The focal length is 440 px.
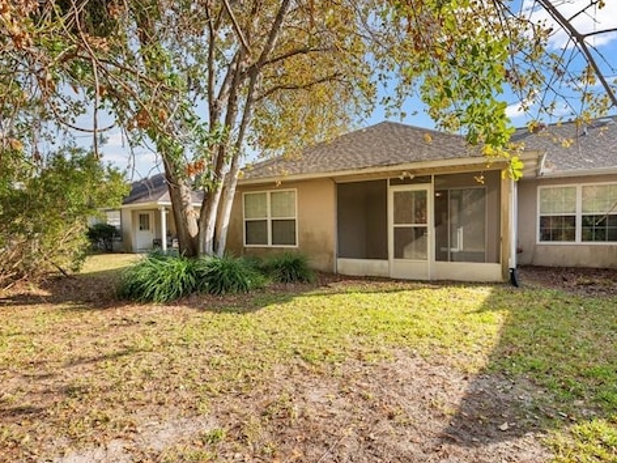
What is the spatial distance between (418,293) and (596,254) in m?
5.98

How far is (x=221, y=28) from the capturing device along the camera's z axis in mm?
8464

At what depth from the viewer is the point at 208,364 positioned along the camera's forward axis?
4.78 meters

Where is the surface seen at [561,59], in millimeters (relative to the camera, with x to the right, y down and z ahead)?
(1792, -1215, 3034)

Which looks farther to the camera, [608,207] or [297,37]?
[608,207]

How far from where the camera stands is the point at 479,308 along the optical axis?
6975mm

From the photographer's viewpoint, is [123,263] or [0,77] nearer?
[0,77]

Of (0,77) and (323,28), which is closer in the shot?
(0,77)

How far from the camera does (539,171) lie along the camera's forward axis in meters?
10.1

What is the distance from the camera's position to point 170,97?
160 inches

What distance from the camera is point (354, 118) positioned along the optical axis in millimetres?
10510

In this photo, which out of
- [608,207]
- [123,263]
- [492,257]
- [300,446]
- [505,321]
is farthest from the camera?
[123,263]

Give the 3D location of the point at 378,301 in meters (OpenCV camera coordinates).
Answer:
(1.27, 1.26, 7.81)

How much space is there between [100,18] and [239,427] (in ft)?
16.6

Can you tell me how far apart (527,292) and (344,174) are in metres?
4.91

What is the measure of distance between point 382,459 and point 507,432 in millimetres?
1014

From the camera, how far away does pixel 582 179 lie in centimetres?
1110

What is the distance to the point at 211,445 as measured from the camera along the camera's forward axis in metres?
3.13

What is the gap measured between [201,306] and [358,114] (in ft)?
18.6

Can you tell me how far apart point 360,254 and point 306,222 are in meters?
1.71

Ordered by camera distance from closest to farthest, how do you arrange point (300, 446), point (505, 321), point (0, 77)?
point (300, 446) → point (0, 77) → point (505, 321)

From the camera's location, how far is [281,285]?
31.5 feet

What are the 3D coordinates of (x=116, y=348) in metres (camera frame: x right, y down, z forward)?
(-2.36, 1.45, 5.47)
